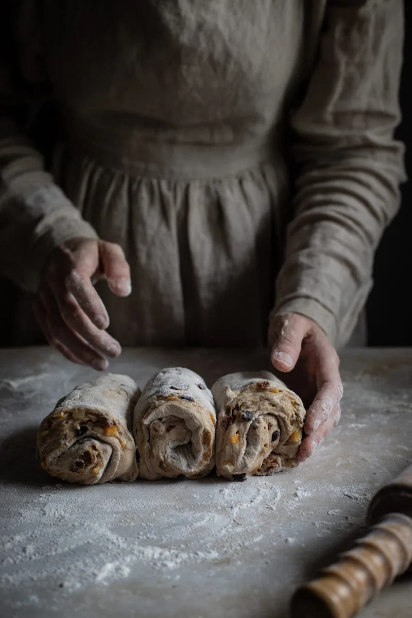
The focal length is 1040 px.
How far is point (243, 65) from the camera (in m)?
1.454
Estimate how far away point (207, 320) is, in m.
1.603
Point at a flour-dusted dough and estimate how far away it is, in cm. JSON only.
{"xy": [91, 432], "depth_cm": 116.2}
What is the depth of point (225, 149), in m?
1.557
